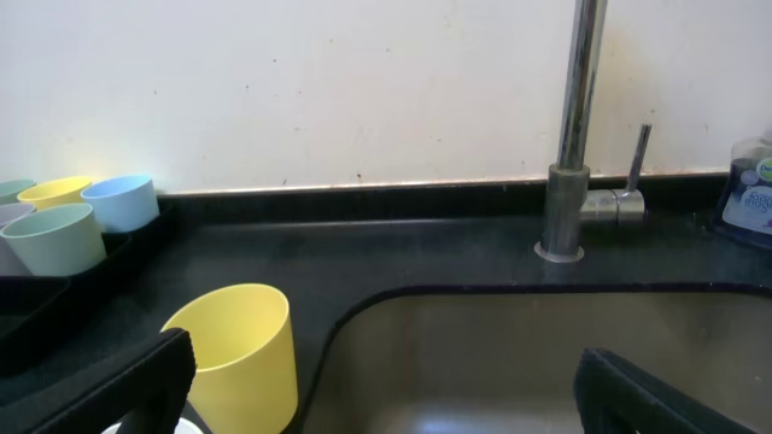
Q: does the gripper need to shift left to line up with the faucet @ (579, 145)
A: nope
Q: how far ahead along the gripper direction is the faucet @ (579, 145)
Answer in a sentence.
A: The forward offset of the faucet @ (579, 145) from the gripper's fingertips along the tool axis is 30.8 cm.
